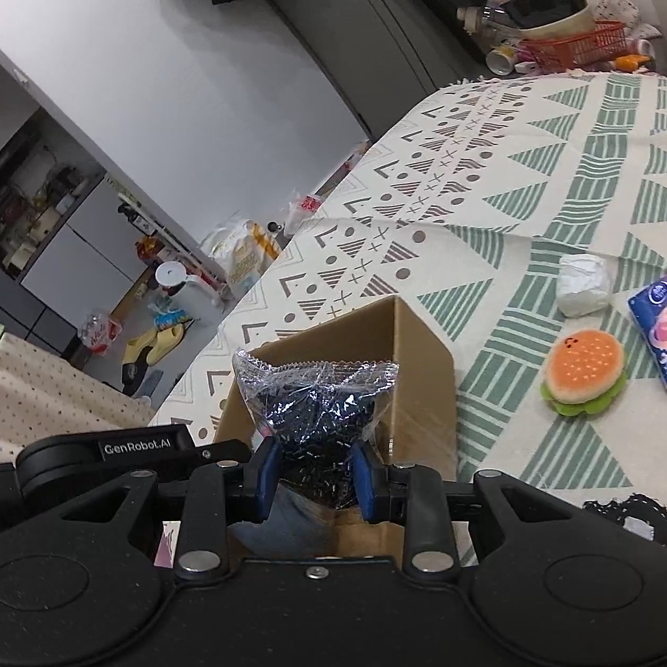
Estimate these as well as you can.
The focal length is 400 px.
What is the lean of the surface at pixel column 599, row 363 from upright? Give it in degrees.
85 degrees.
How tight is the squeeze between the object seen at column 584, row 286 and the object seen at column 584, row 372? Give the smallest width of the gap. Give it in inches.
1.3 inches.
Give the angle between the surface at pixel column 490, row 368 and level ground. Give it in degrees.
0 degrees.
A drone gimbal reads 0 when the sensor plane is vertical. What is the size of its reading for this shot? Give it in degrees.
37 degrees.
